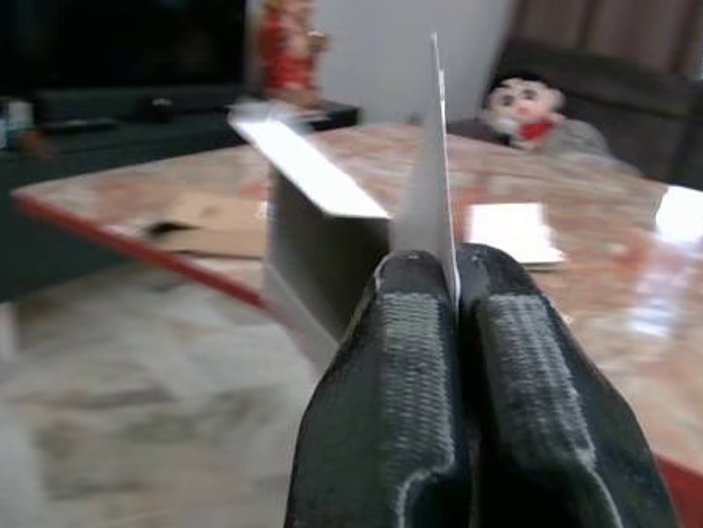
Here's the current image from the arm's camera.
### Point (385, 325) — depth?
6.7 cm

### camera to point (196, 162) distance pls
89.0 cm

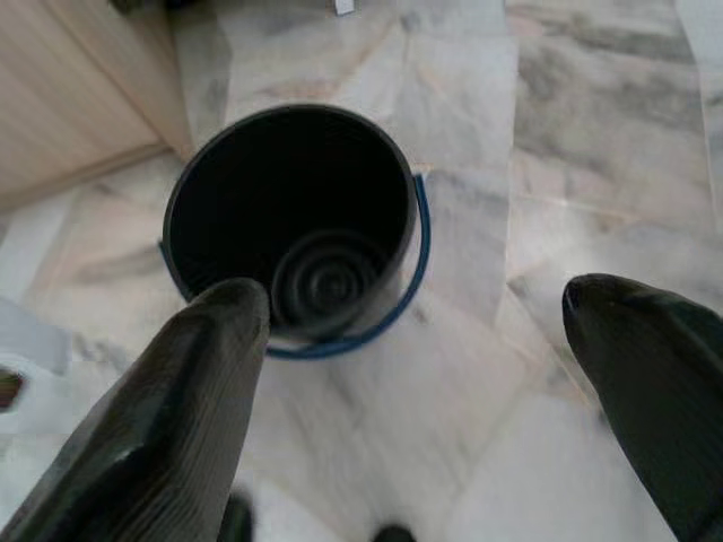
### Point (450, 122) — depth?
86.8 cm

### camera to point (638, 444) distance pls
7.9 cm

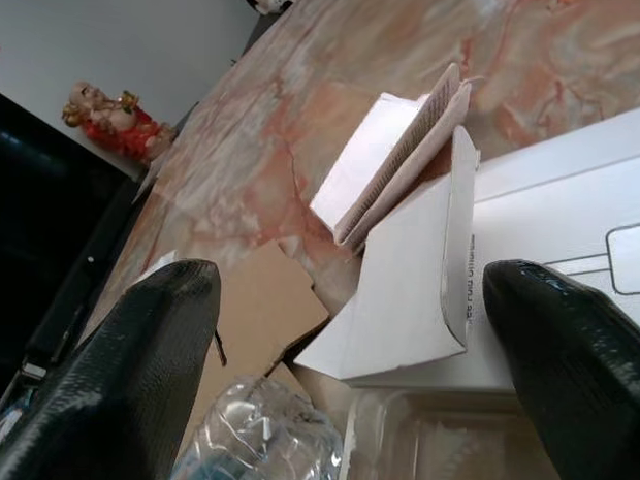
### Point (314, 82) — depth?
42.1 cm

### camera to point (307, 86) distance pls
43.1 cm

